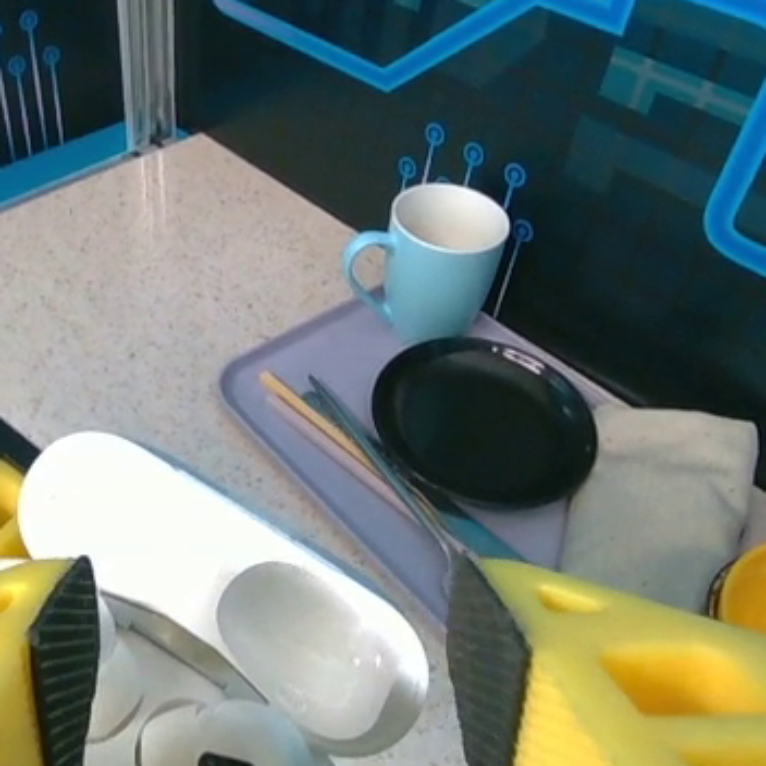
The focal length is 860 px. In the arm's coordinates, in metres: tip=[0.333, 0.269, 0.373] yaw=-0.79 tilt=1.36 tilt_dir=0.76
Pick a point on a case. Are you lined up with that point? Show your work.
Case: pixel (214, 560)
Going straight down, the gripper lands at: (262, 694)
Offset right in the picture ≈ -0.006 m
Offset up in the picture ≈ 0.013 m
Picture right, in the arm's axes = (cos(yaw), sin(yaw)) = (cos(-0.79), sin(-0.79)) = (0.704, -0.710)
Picture up, in the arm's axes = (-sin(yaw), cos(yaw)) = (0.710, 0.704)
Move = offset right × picture right + offset up × picture up = -0.006 × (0.704, -0.710) + 0.013 × (0.710, 0.704) = (0.005, 0.013) m
Goal = tip + move = (0.333, 0.269) + (0.005, 0.013) = (0.338, 0.282) m
Length of the move = √(0.005² + 0.013²) = 0.014 m
Lined up (within 0.02 m)? 0.014 < 0.02, so yes
